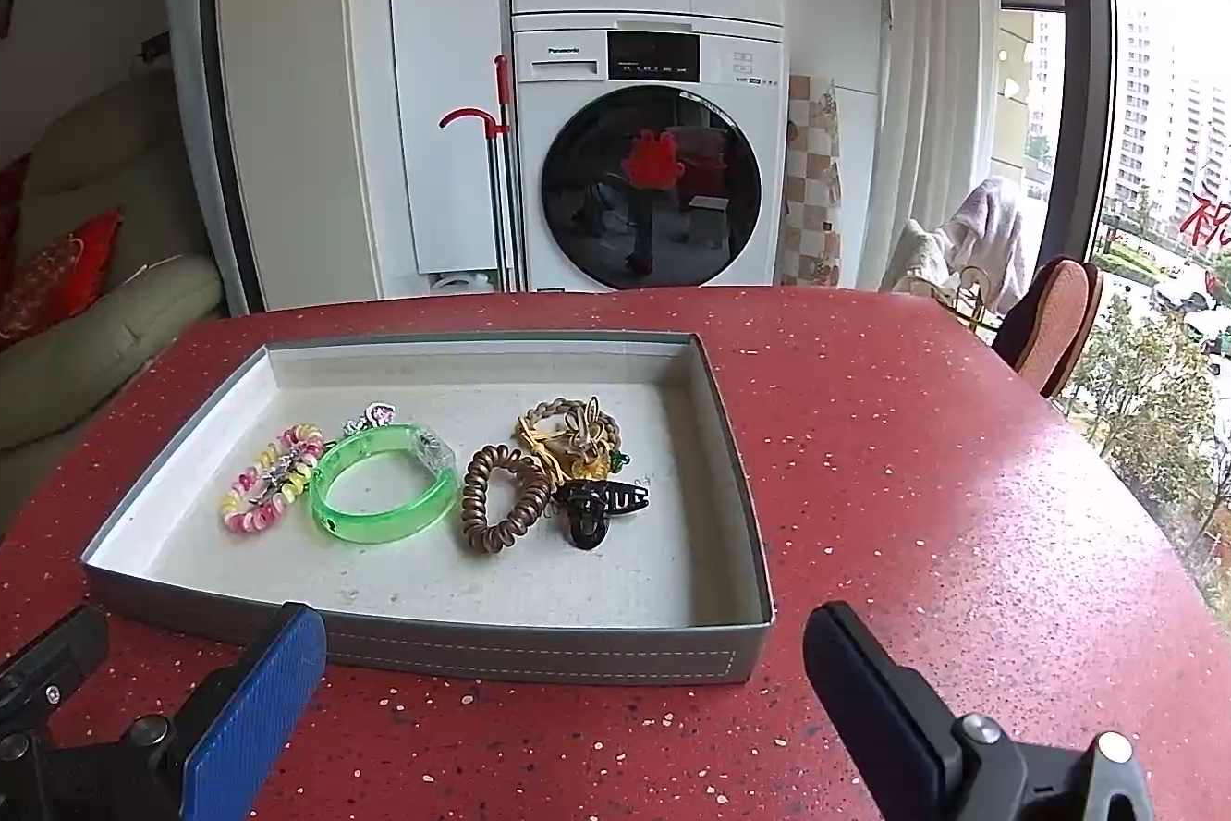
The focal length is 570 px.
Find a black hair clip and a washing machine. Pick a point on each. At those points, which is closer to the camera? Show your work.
Black hair clip: pixel (590, 501), depth ≈ 23.8 cm
Washing machine: pixel (647, 126), depth ≈ 106.8 cm
Comparison: 23.8 < 106.8
Answer: black hair clip
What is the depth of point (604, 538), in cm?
24.2
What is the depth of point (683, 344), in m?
0.332
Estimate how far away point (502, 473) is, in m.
0.280
